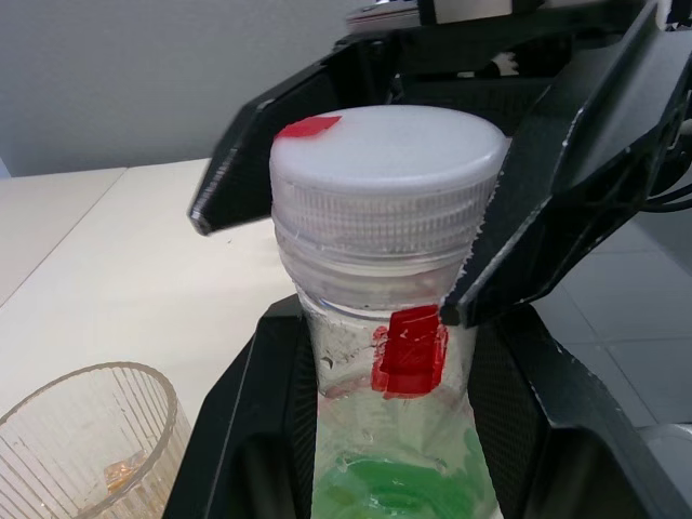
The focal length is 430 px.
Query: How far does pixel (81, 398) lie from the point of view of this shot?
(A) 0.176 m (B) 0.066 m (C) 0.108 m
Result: A
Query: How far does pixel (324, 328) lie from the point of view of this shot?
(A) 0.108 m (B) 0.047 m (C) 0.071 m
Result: C
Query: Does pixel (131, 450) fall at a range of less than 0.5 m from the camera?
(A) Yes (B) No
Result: A
